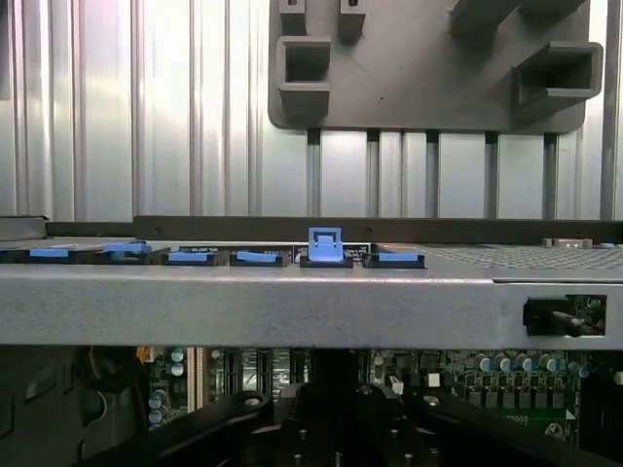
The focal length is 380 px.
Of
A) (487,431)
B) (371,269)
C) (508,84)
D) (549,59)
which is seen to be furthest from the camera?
(508,84)

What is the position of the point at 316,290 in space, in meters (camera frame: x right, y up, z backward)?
(0.001, -0.012, -0.089)

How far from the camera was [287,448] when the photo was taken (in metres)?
0.080

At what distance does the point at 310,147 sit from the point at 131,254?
6.51 inches

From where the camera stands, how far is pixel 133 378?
195 millimetres

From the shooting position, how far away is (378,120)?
0.814 feet

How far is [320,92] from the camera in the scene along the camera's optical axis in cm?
21.4

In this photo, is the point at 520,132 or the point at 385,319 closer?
the point at 385,319

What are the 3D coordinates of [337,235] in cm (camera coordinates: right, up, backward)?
(0.9, 0.1, -12.9)

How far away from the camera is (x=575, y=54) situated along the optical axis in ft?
0.692

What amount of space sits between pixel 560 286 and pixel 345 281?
51mm

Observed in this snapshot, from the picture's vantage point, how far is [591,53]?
0.208m

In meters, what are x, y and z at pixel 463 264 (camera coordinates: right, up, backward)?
(0.050, -0.009, -0.124)

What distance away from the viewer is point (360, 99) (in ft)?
0.811

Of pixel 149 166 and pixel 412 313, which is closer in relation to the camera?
pixel 412 313

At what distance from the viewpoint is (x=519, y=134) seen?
254 millimetres

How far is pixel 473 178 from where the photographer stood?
10.04 inches

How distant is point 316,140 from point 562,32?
6.83 inches

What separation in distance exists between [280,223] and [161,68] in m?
0.130

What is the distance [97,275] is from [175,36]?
21.7cm

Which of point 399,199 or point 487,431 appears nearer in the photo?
point 487,431

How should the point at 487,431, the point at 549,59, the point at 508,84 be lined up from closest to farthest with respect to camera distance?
the point at 487,431, the point at 549,59, the point at 508,84

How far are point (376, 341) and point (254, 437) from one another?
0.039 m
